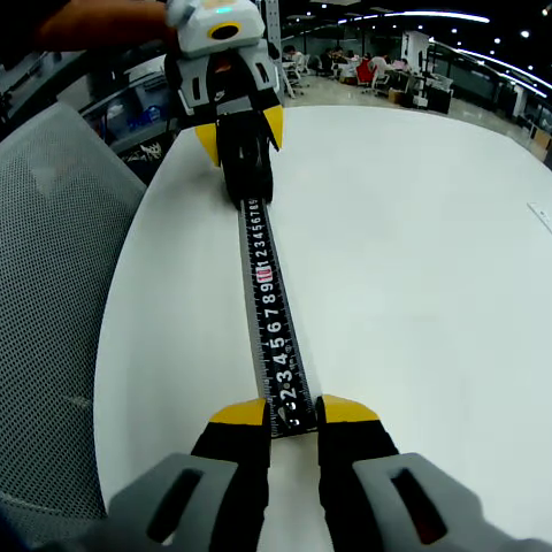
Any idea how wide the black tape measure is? Approximately 2.4 cm.
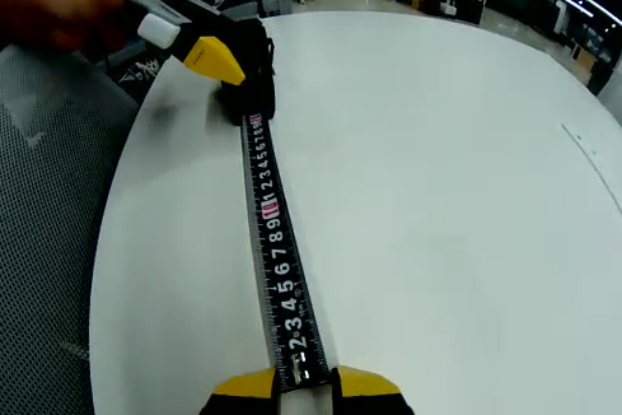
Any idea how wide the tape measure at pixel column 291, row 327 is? Approximately 2.3 cm.
